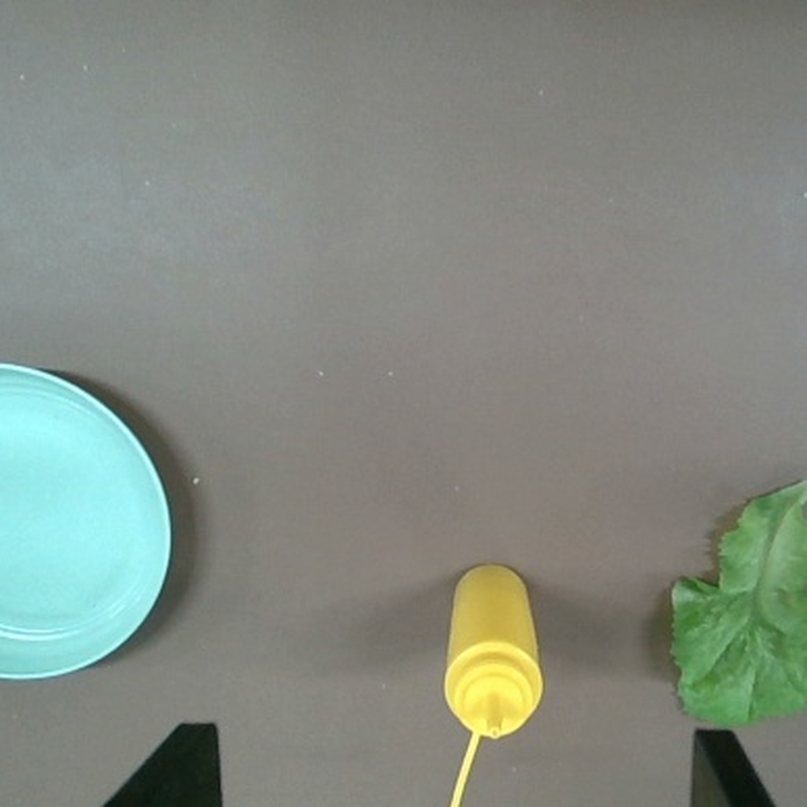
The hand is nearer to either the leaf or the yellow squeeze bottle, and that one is the yellow squeeze bottle.
